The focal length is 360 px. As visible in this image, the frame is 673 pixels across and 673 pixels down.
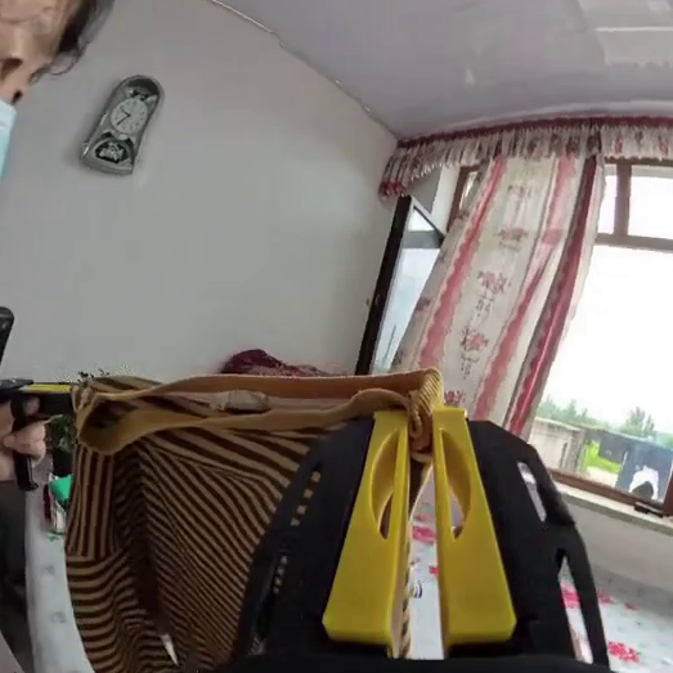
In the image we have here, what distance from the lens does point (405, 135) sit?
2766 millimetres

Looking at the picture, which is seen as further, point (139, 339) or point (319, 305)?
point (319, 305)

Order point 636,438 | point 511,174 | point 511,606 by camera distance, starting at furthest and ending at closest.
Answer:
point 511,174
point 636,438
point 511,606

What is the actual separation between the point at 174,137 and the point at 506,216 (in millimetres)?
2059

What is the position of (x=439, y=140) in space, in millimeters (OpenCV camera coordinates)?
(733, -1559, 2594)

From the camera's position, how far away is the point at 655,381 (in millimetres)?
1571

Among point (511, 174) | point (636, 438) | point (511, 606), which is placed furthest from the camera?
point (511, 174)

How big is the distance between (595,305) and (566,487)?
1155 millimetres

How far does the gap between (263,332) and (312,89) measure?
65.42 inches

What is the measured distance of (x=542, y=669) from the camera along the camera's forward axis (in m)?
0.031

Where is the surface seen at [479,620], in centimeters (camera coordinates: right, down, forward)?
(2.4, 4.9, 4.7)

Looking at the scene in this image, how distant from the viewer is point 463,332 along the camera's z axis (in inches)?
87.70

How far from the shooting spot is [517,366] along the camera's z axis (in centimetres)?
198.0

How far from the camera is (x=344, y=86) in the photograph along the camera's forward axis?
91.30 inches

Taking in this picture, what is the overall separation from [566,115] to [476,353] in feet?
5.832

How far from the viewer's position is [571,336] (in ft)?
6.451

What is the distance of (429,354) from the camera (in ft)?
7.678

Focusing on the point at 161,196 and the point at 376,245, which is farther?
the point at 376,245

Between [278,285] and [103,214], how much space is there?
1101 mm

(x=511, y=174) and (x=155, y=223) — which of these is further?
(x=511, y=174)

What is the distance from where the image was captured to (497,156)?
227.4 centimetres

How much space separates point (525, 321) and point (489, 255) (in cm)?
52.3

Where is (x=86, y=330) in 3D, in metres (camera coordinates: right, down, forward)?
(-1.209, -0.083, 1.566)
